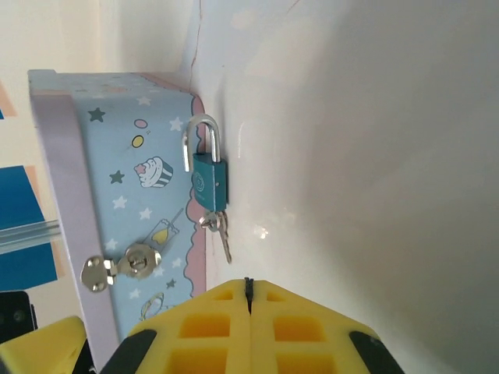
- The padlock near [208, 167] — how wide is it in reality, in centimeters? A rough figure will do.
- 2 cm.
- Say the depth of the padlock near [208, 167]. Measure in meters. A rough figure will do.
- 0.14 m.
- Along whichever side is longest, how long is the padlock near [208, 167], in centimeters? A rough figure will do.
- 5 cm.
